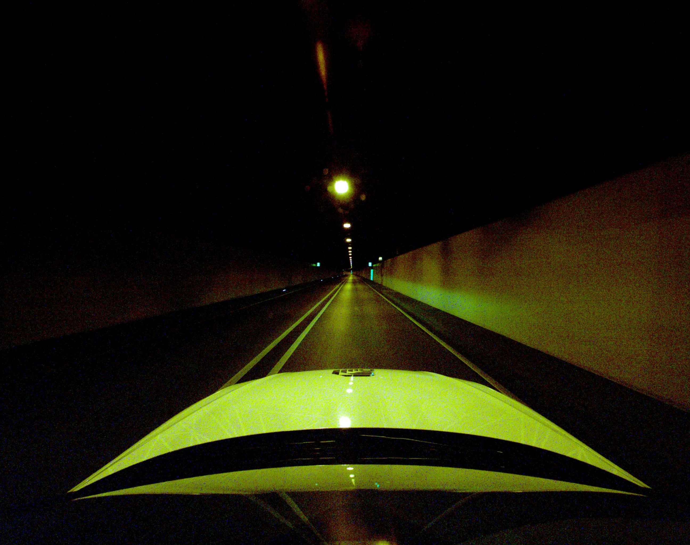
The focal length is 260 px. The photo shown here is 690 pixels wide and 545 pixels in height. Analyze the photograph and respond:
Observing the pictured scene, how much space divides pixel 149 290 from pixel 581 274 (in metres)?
10.4

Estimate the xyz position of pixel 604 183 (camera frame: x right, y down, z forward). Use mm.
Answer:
(3418, -1160, 3458)

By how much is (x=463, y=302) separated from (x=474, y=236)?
1.99 metres

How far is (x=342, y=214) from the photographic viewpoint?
1523 centimetres

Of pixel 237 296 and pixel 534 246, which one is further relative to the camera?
pixel 237 296

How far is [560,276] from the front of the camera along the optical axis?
13.7 feet

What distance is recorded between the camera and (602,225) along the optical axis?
11.4 ft

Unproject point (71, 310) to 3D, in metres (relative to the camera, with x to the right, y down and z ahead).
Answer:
(-6.14, 0.87, 5.70)

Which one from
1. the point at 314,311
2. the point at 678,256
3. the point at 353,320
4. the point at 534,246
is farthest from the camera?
the point at 314,311

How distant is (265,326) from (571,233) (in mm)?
7176

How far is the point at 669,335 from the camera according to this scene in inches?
107

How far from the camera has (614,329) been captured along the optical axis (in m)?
3.29

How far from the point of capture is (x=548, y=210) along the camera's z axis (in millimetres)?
4485

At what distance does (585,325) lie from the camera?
3.70 meters

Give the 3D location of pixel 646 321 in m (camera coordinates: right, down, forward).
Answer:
(3.37, 0.57, 2.93)

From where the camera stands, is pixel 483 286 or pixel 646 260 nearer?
pixel 646 260

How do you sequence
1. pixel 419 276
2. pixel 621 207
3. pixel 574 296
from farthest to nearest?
pixel 419 276, pixel 574 296, pixel 621 207

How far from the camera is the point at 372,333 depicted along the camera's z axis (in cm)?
642

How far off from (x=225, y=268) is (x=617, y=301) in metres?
13.3

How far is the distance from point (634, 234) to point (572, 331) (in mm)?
1576

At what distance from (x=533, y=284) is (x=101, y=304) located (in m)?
9.68

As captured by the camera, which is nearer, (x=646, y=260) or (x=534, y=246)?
(x=646, y=260)

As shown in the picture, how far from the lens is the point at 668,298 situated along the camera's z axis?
2.74m
